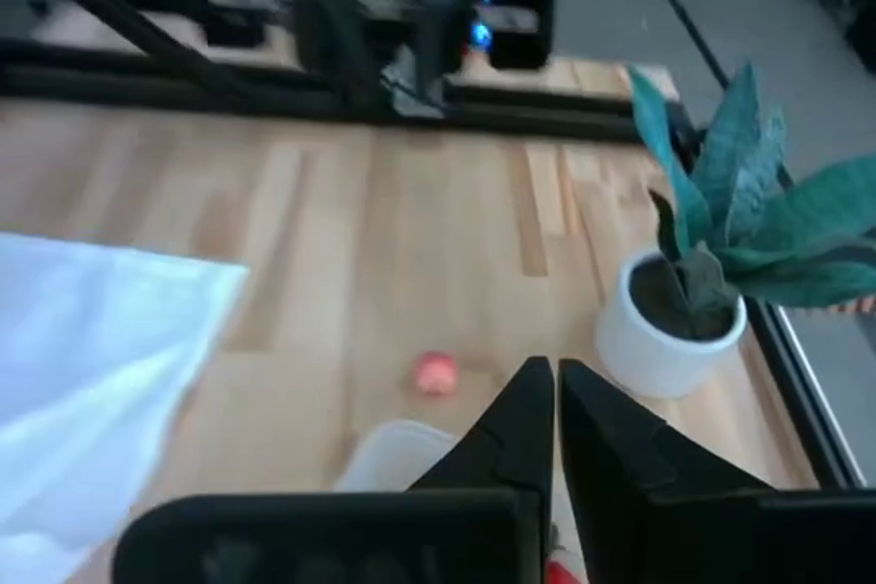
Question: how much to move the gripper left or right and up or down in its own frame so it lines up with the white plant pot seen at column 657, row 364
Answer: You'd move 9.3 cm to the right and 13.1 cm down.

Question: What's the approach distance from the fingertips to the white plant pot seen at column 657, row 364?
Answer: 24.9 cm more.

